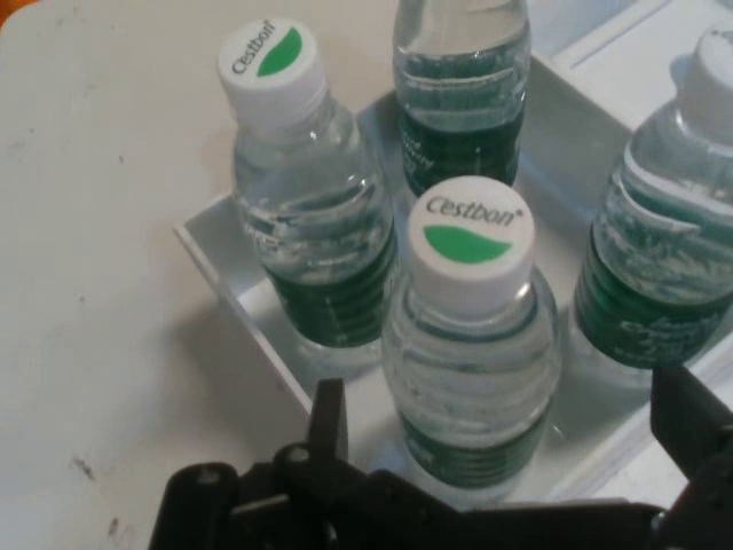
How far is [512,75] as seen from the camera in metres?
0.308

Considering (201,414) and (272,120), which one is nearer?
(272,120)

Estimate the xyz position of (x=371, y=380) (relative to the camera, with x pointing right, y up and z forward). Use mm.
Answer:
(2, -55, 354)

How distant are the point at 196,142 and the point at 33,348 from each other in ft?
0.596

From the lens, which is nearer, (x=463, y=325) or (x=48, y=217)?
(x=463, y=325)

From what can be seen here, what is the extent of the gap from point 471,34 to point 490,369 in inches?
6.18

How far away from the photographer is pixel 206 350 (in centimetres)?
41.4

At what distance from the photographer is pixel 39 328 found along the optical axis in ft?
1.448

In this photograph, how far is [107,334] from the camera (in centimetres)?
43.2

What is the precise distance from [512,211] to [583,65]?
21.5 cm

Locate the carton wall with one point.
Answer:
(258, 327)

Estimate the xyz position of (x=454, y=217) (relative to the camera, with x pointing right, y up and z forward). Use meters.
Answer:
(0.022, 0.015, 0.178)

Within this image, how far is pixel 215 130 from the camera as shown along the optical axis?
0.514 m

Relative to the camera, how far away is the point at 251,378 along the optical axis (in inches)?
15.66

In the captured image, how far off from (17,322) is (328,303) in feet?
0.819

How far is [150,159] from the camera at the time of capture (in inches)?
19.94

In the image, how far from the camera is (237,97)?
0.228 metres

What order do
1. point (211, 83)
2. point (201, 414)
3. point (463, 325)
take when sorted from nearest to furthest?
point (463, 325)
point (201, 414)
point (211, 83)
